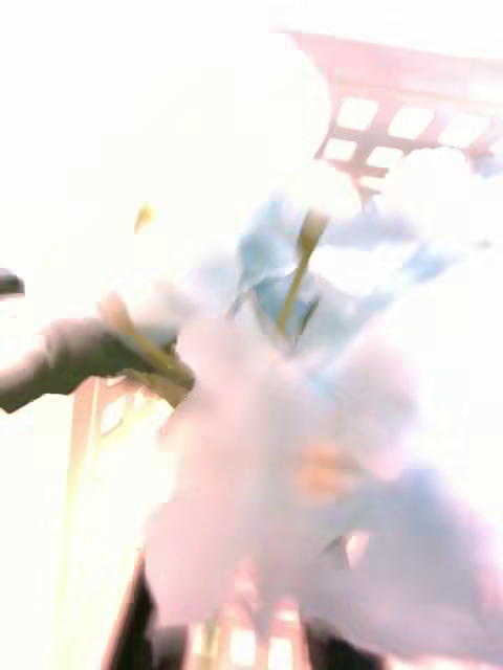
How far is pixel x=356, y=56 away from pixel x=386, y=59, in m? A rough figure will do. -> 0.01
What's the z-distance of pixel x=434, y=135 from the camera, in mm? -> 179
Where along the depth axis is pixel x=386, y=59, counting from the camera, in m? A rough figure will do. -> 0.14
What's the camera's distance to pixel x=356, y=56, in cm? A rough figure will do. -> 14
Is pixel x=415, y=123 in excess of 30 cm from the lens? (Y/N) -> N
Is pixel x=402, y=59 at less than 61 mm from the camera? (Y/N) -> N
